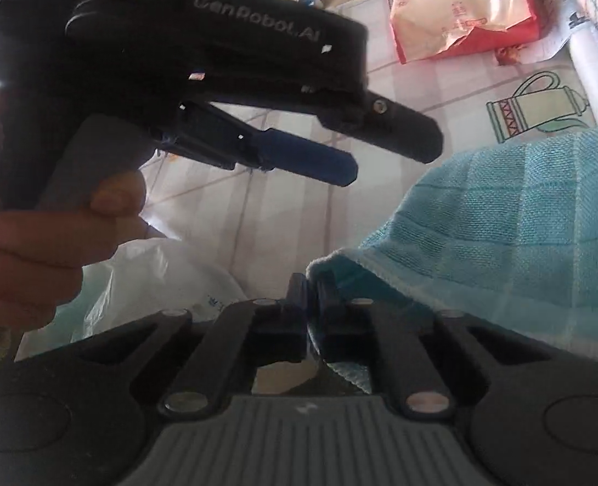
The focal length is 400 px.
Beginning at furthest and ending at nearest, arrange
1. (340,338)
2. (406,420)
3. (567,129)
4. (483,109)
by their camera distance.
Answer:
(483,109), (567,129), (340,338), (406,420)

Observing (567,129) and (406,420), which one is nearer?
(406,420)

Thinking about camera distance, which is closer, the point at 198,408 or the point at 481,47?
the point at 198,408

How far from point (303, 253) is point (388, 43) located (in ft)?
0.740

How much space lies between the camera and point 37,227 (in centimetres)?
13.2

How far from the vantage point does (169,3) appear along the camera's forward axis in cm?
9.9

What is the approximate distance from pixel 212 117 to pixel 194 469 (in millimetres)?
145

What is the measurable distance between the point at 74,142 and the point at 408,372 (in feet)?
0.444

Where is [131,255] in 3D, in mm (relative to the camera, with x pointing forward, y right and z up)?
(247, -106, -10)

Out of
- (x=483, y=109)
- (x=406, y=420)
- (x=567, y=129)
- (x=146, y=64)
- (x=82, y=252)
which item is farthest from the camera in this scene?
(x=483, y=109)

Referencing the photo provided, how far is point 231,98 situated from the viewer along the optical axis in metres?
0.143

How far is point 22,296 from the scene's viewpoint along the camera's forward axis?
136 mm

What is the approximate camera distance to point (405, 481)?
4.5 cm

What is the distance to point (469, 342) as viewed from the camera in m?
0.075

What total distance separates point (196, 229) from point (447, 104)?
0.238m

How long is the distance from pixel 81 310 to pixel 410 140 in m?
0.198

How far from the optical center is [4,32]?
0.099m

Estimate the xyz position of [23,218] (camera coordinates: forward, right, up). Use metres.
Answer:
(0.130, -0.104, 0.006)

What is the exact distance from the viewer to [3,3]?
94 millimetres

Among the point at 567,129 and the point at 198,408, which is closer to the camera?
the point at 198,408

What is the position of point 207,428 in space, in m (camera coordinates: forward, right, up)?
(0.054, -0.013, -0.027)

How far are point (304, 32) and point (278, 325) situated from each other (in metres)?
0.083

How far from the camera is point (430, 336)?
0.081 meters
